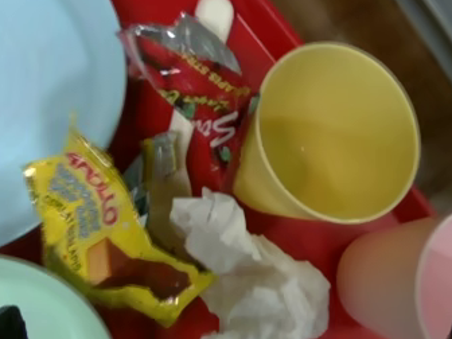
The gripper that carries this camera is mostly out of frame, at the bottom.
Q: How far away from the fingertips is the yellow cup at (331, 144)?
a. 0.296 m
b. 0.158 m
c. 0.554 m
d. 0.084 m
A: b
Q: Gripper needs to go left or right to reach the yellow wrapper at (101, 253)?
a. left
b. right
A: a
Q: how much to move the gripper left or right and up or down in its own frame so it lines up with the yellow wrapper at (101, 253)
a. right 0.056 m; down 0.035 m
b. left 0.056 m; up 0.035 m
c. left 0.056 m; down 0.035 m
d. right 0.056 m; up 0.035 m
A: c
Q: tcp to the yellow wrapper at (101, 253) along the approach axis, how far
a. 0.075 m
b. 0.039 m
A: a
